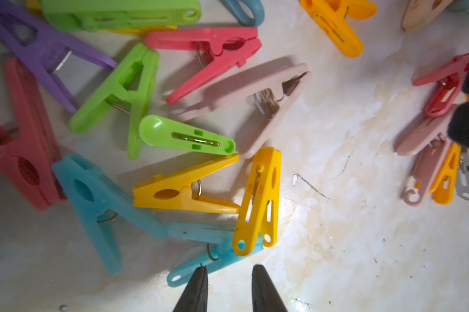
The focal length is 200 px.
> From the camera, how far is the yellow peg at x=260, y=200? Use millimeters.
About 103 millimeters.
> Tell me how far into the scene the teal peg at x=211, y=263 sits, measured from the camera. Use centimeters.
About 11.3 centimeters from the camera.
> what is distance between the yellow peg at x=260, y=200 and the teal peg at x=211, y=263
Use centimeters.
It's about 4.5 centimeters.
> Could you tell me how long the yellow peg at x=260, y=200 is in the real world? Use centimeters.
It measures roughly 4.9 centimeters.
